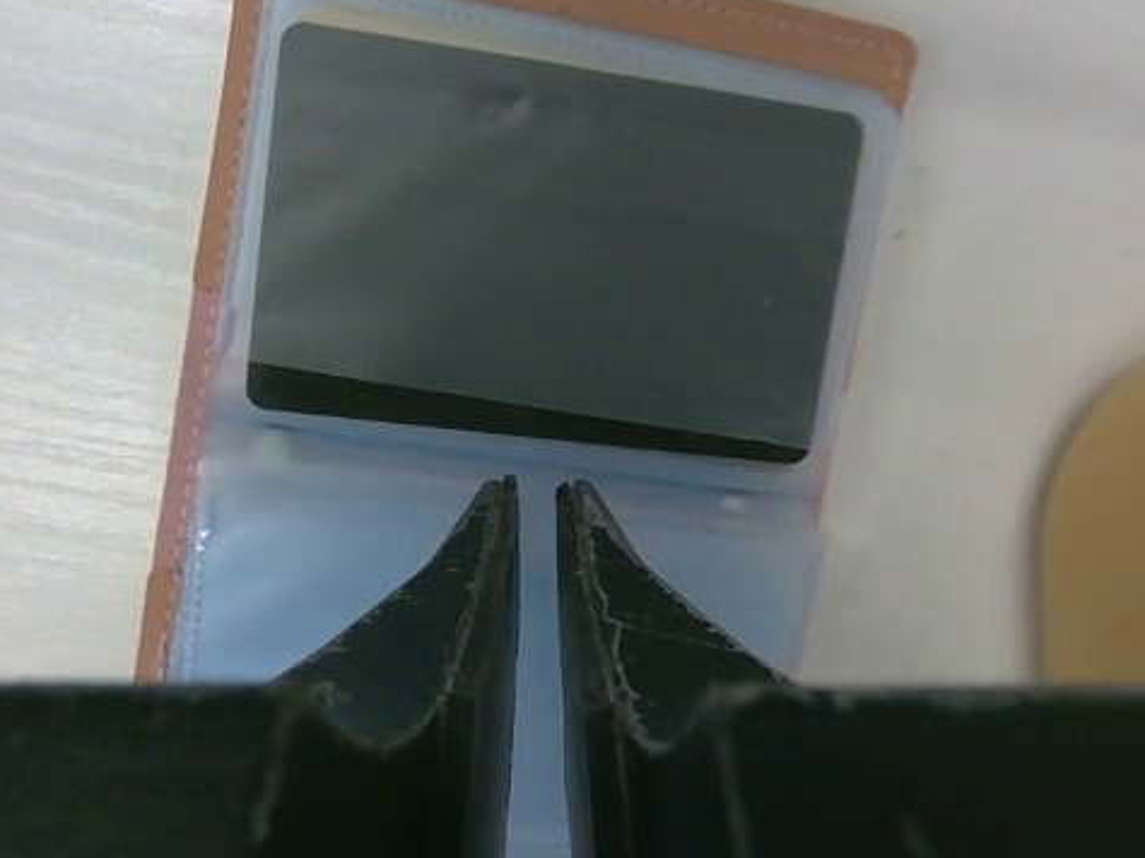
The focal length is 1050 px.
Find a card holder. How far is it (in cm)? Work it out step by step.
Position in the image: (555, 143)
Opposite edges: (186, 361), (821, 480)
Size in pixels = sqrt((821 - 186)^2 + (480 - 361)^2) = 646 px
True size: about 10.3 cm
Distance from the camera = focal length * true size / size in pixels = 1050 * 10.3 / 646 = 16.7 cm
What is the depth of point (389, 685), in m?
0.077
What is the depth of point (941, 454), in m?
0.180
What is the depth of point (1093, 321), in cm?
18.3
